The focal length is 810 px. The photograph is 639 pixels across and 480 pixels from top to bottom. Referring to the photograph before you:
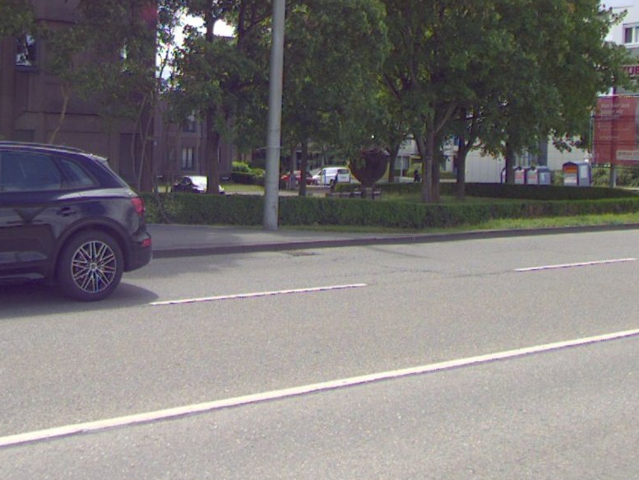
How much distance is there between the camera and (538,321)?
796cm

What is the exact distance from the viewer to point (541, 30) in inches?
1010

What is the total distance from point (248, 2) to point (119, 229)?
1397 cm

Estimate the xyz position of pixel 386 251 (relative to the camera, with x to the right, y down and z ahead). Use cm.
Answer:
(100, 16, 1319)

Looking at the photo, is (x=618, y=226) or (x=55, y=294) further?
(x=618, y=226)

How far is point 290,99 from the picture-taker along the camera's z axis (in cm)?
2097

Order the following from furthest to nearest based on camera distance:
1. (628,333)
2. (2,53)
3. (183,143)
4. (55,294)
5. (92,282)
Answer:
(183,143) > (2,53) > (92,282) > (55,294) > (628,333)

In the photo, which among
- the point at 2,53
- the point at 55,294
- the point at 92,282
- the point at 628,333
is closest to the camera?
the point at 628,333

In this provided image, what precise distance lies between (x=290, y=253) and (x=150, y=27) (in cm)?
666

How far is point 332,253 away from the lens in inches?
507

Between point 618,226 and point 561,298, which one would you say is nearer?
point 561,298

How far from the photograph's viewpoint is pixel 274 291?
29.7ft

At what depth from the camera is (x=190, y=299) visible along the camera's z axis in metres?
8.44

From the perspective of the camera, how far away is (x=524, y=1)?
1080 inches

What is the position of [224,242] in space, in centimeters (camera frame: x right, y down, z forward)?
(-154, 5, 1298)

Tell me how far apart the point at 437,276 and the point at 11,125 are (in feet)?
62.8

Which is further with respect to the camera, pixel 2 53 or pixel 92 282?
pixel 2 53

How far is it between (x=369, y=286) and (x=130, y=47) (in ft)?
31.5

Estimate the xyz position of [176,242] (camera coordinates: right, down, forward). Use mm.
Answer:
(-1632, 41, 9132)

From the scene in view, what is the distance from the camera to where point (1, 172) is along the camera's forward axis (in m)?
9.17

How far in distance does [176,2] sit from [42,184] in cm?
1091

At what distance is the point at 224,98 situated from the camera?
738 inches

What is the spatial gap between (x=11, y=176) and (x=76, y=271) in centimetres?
123
